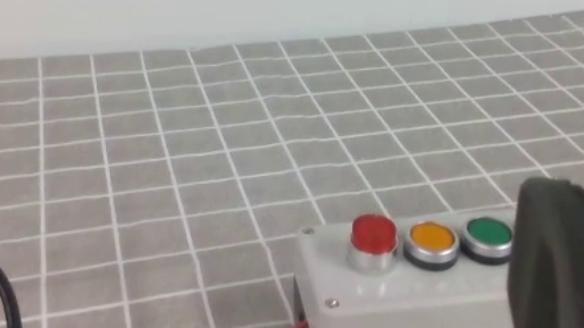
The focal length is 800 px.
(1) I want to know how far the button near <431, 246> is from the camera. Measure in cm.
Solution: 43
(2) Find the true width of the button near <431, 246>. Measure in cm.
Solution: 3
